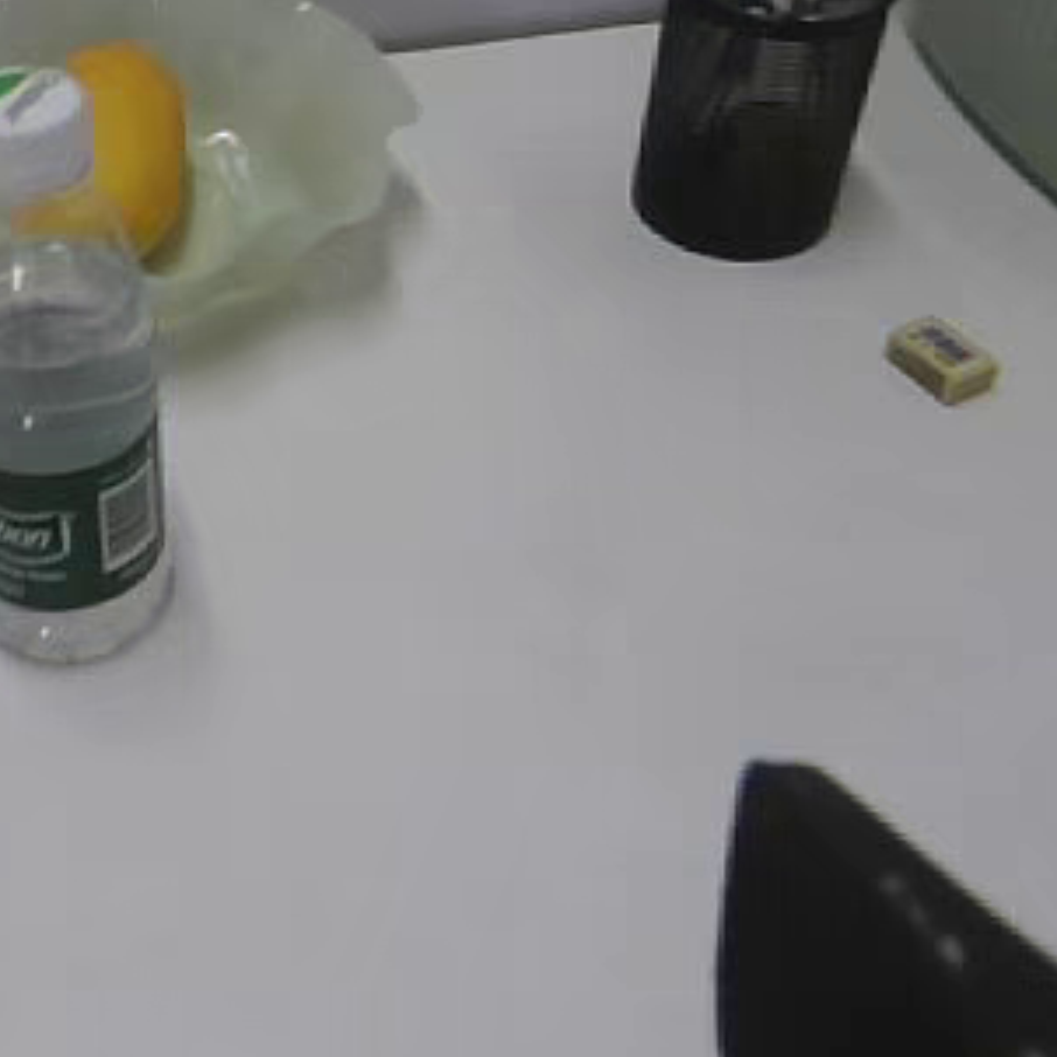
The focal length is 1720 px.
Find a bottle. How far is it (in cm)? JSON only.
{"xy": [47, 365], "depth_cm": 43.4}
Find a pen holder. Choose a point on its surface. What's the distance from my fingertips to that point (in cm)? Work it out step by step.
Where the fingertips would meet: pixel (329, 931), depth ≈ 12.0 cm
Pen holder: pixel (754, 92), depth ≈ 61.1 cm
Forward = object depth - fingertip depth = 61.1 - 12.0 = 49.1 cm
Right of the fingertips ≈ 16.1 cm
Down from the fingertips ≈ -15.2 cm
Total distance = sqrt(forward^2 + right^2 + down^2) = sqrt(49.1^2 + 16.1^2 + (-15.2)^2) = 53.9 cm
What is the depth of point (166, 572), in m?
0.512
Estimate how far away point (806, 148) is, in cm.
62.6
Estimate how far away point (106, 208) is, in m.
0.445
